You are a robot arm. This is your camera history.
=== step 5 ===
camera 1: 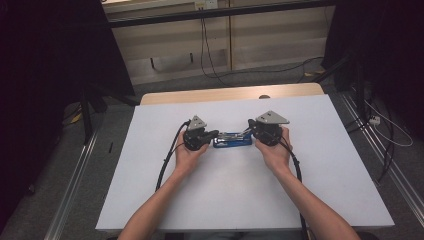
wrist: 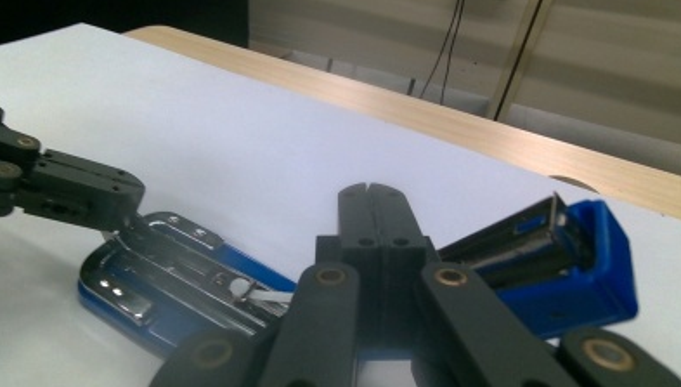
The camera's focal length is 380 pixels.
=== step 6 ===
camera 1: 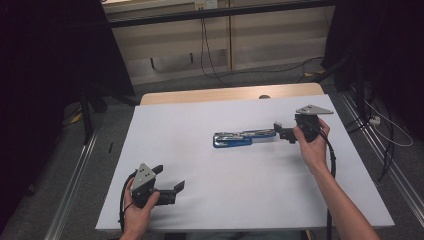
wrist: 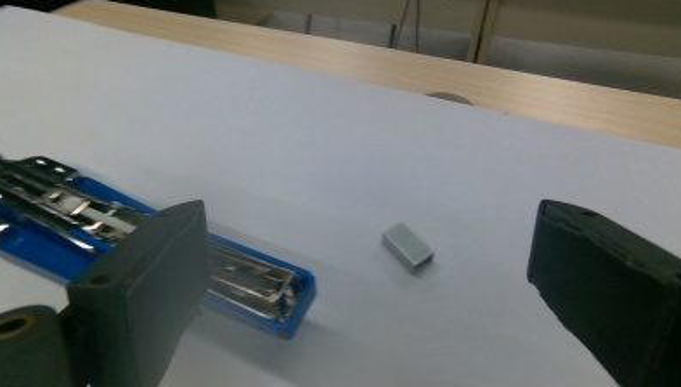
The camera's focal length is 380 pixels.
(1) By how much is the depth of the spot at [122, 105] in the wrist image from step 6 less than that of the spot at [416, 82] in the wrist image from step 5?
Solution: 112.3 centimeters
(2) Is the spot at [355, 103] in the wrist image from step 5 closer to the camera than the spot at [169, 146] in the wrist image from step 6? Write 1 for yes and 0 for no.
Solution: 0
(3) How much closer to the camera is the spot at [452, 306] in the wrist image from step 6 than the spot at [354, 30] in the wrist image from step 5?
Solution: 121.3 centimeters
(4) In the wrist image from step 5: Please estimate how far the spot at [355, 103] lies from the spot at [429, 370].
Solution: about 33.7 centimeters
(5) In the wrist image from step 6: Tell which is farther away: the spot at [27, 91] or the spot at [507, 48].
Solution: the spot at [507, 48]
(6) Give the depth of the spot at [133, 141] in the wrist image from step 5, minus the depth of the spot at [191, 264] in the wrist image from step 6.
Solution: 18.5 centimeters
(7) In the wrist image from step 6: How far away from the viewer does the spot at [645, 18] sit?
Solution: about 109.6 centimeters
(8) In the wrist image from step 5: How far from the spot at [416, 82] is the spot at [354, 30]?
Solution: about 30.0 centimeters
